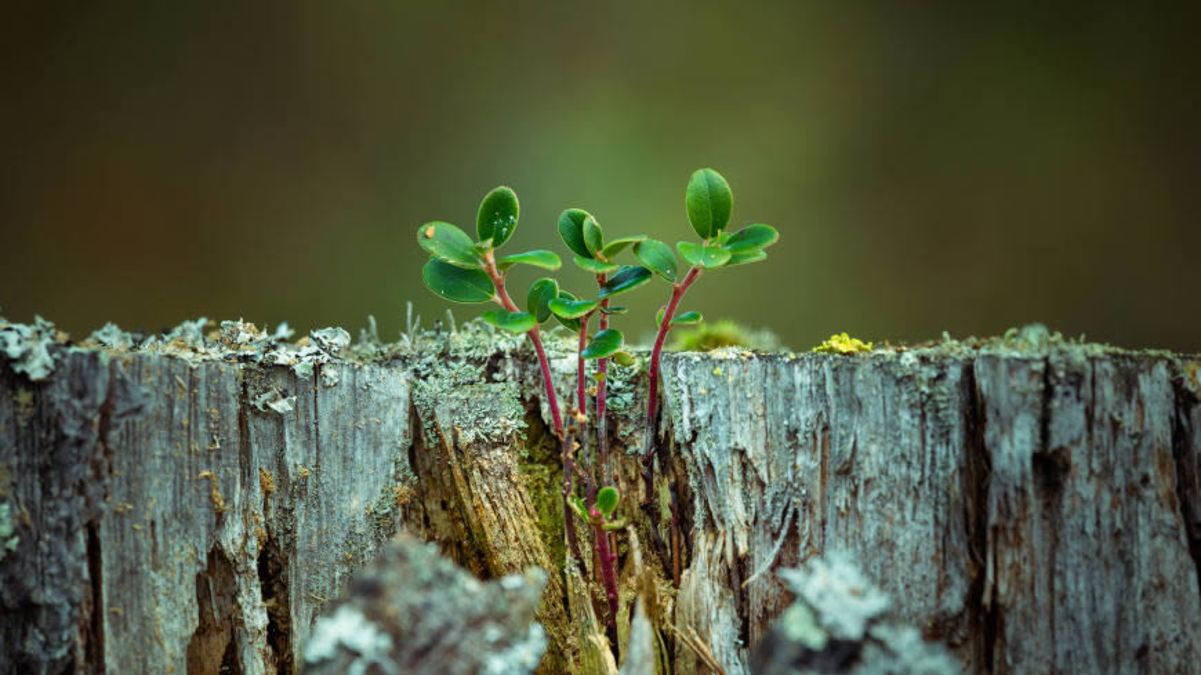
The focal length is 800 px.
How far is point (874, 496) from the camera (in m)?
0.185
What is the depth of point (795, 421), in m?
0.190
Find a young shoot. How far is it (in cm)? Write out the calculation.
Position in the image: (700, 260)
Edges: (675, 583), (717, 173)
Size in the image = √((717 - 675)² + (583 - 173)²) = 412 px
Real size ≈ 9.4 cm
Depth = focal length · real size / size in the image = 800 · 9.4 / 412 = 18.3 cm
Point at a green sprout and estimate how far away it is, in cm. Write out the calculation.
Position in the image: (599, 347)
Edges: (583, 210), (616, 653)
Size in the image = √((616 - 583)² + (653 - 210)²) = 444 px
Real size ≈ 10.2 cm
Depth = focal length · real size / size in the image = 800 · 10.2 / 444 = 18.4 cm
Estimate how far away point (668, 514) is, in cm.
20.5
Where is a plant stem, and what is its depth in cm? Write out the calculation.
Position in the image: (555, 412)
Edges: (489, 251), (586, 577)
Size in the image = √((586 - 489)² + (577 - 251)²) = 340 px
Real size ≈ 8.1 cm
Depth = focal length · real size / size in the image = 800 · 8.1 / 340 = 19.1 cm
